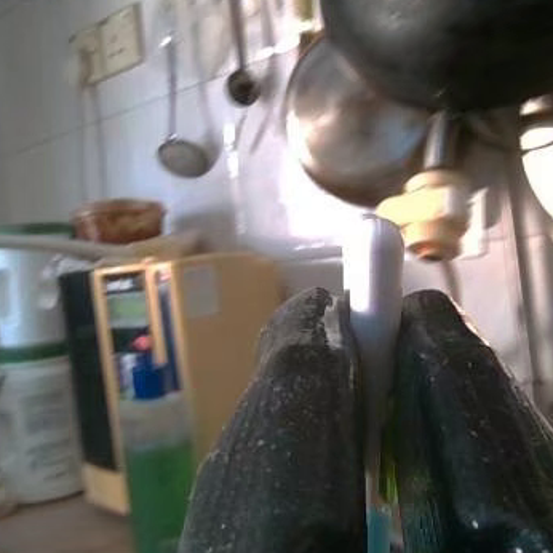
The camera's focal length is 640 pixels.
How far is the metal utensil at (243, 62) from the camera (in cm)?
72.0
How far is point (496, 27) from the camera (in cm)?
38.7
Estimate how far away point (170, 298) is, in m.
0.602
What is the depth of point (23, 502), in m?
0.798
